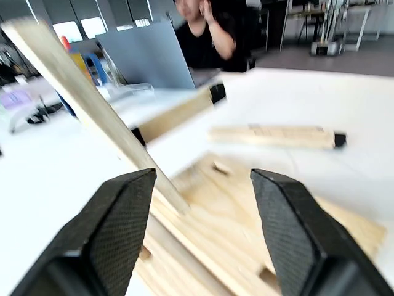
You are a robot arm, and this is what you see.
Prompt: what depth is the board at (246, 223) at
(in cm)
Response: about 20.1 centimetres

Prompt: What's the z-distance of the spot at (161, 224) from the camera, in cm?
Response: about 23.6 centimetres

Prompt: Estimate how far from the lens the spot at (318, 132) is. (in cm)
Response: about 31.4 centimetres

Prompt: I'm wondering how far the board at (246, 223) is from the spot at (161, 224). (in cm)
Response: about 10.7 centimetres

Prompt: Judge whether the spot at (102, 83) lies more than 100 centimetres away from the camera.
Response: no

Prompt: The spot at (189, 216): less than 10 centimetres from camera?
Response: no

